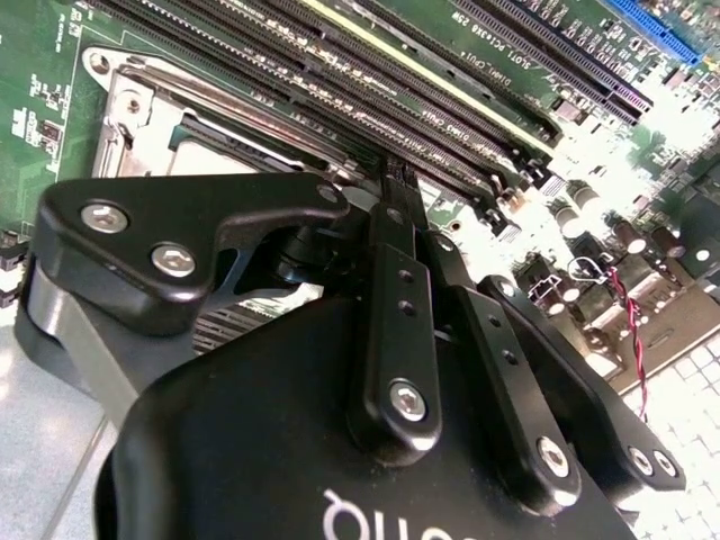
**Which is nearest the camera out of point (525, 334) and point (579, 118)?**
Point (525, 334).

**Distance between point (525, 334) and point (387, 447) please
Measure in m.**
0.065 metres.

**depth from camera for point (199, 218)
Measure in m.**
0.087 metres.

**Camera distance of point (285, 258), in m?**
0.115 metres.

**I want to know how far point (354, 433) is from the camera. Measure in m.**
0.067 metres.

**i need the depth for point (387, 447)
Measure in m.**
0.064 metres.

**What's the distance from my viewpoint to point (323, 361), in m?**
0.077 metres.

